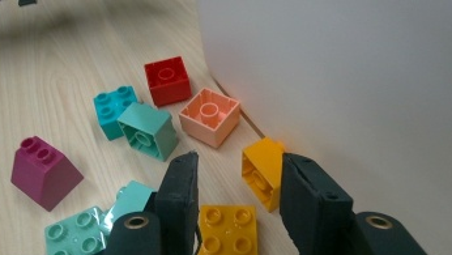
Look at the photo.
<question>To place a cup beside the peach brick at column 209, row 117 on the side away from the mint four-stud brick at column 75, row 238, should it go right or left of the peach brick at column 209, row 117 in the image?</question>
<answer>right</answer>
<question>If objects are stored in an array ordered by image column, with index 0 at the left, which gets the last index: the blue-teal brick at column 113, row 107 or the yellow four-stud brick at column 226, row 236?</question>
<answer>the yellow four-stud brick</answer>
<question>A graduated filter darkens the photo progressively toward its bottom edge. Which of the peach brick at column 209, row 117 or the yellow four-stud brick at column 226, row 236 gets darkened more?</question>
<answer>the yellow four-stud brick</answer>
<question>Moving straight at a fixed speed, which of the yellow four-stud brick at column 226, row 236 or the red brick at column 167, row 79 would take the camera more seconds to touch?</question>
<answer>the red brick</answer>
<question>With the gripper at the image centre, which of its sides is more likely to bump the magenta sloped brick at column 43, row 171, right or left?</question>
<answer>left</answer>
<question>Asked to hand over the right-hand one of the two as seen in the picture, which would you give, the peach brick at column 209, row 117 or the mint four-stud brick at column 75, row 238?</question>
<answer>the peach brick</answer>
